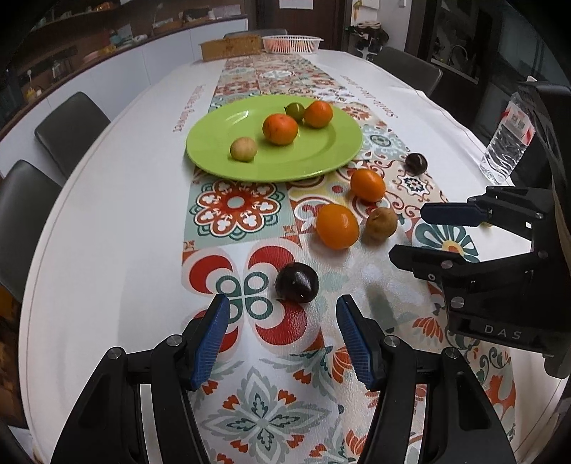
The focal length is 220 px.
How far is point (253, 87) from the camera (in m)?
0.39
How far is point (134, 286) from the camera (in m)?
0.16
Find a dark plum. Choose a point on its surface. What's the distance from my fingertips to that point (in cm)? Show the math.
Where the fingertips would meet: pixel (282, 299), depth ~ 13.1 cm
Dark plum: pixel (297, 282), depth ~ 13.7 cm
Ahead = object depth - fingertip depth = 13.7 - 13.1 = 0.6 cm
Right of the fingertips ~ 0.9 cm
Down from the fingertips ~ -1.0 cm
Straight-line distance = sqrt(ahead**2 + right**2 + down**2) = sqrt(0.6**2 + 0.9**2 + (-1.0)**2) = 1.5 cm
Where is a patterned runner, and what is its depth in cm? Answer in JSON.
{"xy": [250, 410], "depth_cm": 11.1}
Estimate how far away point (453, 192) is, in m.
0.22
